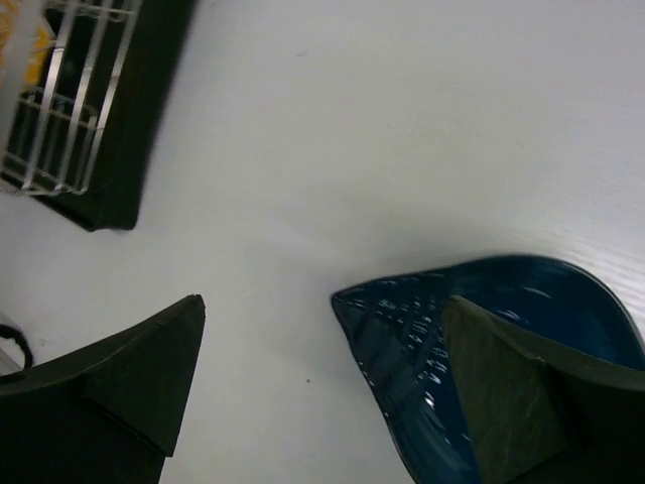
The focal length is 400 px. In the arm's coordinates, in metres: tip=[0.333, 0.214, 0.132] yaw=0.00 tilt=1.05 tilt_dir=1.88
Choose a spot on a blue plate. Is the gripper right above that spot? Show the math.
Blue plate: at (388, 317)
Where the gripper would land: (408, 298)
Gap right in the image ≈ -0.014 m
Gap up in the image ≈ -0.012 m
Image right, in the arm's axes = (cos(yaw), sin(yaw)) = (cos(0.00), sin(0.00)) = (1.000, 0.000)
Image up, in the arm's axes = (-sin(yaw), cos(yaw)) = (0.000, 1.000)
Move = gap right × image right + gap up × image up = -0.014 × (1.000, 0.000) + (-0.012) × (0.000, 1.000) = (-0.014, -0.012) m
Goal = tip + move = (0.333, 0.214) + (-0.014, -0.012) = (0.319, 0.202) m
Length of the move = √((-0.014)² + (-0.012)²) = 0.018 m
Lined up (within 0.02 m)? 0.018 < 0.02, so yes
